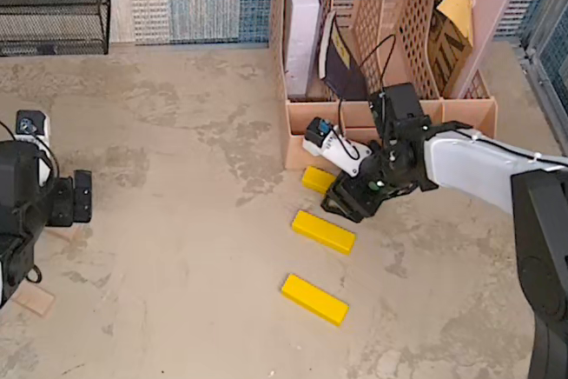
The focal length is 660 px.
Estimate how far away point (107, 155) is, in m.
1.082
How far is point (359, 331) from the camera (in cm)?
89.6
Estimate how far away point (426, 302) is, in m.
0.921
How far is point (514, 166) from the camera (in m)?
0.608
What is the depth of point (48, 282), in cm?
94.0
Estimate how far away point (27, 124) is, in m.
0.777
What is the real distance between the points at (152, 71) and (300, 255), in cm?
43.2
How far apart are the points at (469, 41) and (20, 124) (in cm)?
63.0
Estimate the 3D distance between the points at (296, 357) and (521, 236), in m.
0.401
